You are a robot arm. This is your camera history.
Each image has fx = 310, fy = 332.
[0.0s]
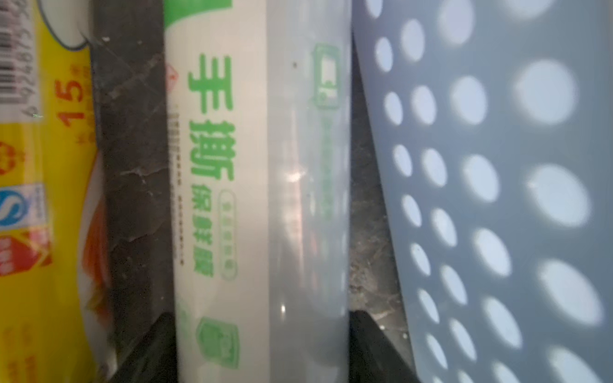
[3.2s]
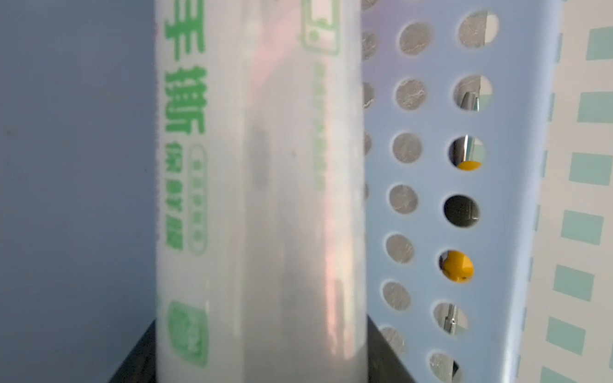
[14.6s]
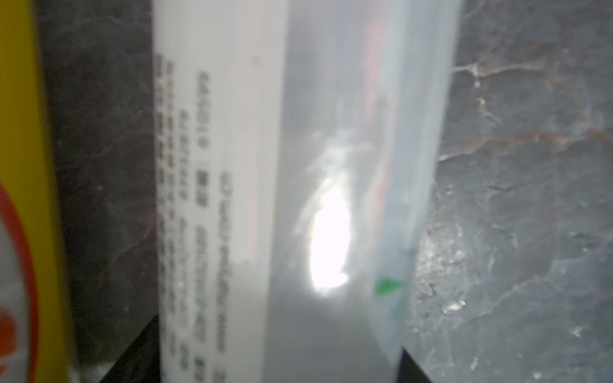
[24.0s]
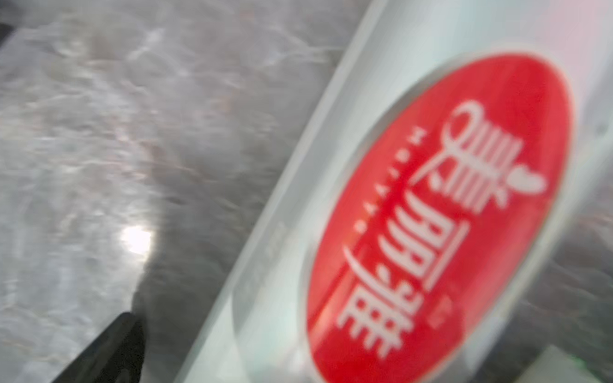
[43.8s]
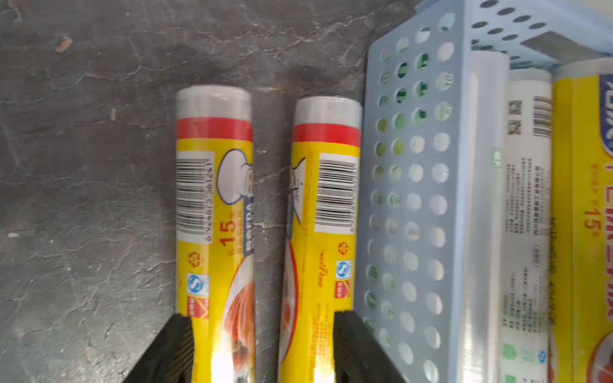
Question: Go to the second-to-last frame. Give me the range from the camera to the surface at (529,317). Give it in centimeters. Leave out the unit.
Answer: 11.6

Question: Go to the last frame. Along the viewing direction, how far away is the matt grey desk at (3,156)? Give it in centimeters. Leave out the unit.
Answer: 12.5

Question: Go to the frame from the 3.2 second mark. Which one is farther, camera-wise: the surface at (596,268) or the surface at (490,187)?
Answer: surface at (596,268)

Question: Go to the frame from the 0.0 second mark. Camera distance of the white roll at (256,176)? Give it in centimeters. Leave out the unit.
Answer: 6.0

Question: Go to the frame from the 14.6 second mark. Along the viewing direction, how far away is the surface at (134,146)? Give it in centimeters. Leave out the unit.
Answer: 7.7

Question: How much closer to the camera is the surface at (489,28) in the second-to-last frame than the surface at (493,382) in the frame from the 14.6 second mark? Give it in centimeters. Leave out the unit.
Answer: 6.3

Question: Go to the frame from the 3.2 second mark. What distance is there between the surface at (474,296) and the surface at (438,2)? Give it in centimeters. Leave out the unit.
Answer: 8.7

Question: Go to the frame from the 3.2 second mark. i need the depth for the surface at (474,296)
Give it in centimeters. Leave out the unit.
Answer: 11.2

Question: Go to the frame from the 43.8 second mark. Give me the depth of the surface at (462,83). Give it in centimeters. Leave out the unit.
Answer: 15.6

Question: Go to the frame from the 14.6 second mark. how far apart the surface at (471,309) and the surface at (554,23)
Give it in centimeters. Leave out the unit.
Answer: 7.9

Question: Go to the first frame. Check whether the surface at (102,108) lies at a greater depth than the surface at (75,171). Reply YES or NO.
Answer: YES.

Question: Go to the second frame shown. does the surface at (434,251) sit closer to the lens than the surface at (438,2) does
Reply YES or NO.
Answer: NO.

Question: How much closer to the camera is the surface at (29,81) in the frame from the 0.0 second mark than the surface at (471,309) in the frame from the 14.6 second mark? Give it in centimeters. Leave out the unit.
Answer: 5.3

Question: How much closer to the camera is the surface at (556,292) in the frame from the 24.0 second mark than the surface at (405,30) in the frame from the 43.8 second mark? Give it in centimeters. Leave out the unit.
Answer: 7.6

